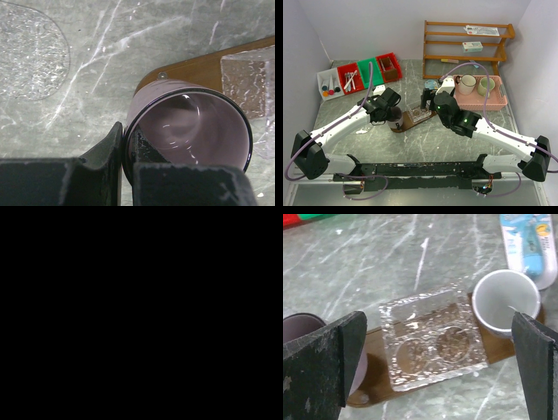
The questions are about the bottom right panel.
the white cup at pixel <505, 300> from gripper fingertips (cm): 21.0
